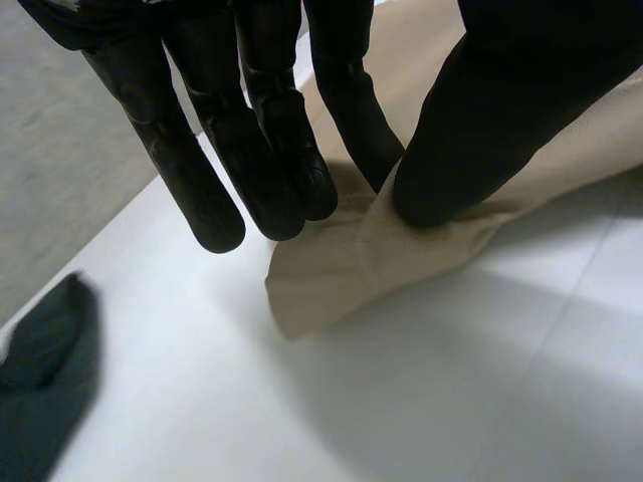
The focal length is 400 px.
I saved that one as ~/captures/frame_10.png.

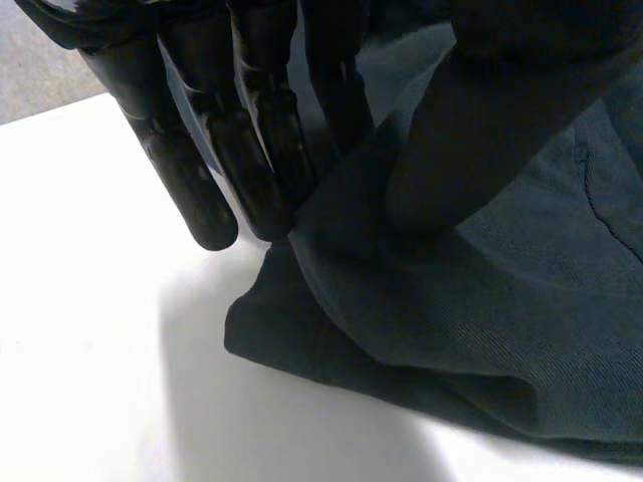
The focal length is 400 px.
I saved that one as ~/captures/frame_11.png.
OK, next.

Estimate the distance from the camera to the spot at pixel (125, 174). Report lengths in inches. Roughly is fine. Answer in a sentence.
That's 12 inches.
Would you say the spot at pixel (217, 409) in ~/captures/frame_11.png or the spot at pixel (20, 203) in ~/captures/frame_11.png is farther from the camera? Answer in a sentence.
The more distant is the spot at pixel (20, 203) in ~/captures/frame_11.png.
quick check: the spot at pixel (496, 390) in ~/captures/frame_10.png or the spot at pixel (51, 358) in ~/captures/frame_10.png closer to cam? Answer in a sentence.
That would be the spot at pixel (496, 390) in ~/captures/frame_10.png.
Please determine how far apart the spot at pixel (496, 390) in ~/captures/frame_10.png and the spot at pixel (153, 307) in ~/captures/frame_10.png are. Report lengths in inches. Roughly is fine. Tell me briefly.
Around 9 inches, point to point.
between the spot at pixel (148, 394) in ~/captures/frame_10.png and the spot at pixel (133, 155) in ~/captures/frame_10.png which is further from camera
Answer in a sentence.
The spot at pixel (133, 155) in ~/captures/frame_10.png is more distant.
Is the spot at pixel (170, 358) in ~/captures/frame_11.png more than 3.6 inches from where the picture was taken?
Yep.
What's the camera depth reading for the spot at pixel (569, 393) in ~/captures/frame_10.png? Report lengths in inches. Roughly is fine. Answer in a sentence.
It's 4 inches away.
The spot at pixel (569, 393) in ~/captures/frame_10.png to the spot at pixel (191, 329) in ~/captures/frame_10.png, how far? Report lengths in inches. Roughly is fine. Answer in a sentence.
My estimate is 7 inches.
